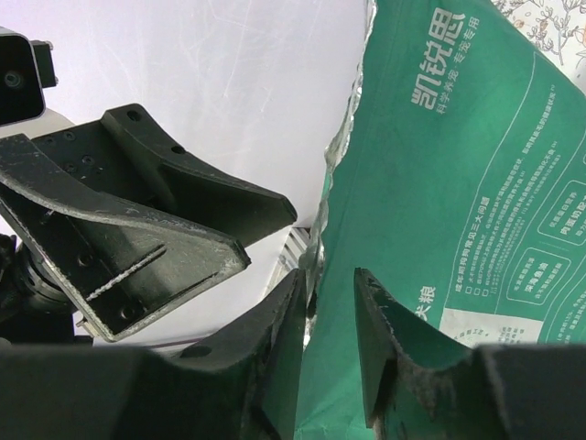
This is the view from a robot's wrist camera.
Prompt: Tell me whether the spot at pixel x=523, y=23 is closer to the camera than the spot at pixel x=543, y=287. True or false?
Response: false

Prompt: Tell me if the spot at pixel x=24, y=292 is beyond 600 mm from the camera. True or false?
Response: false

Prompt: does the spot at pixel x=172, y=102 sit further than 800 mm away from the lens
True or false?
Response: false

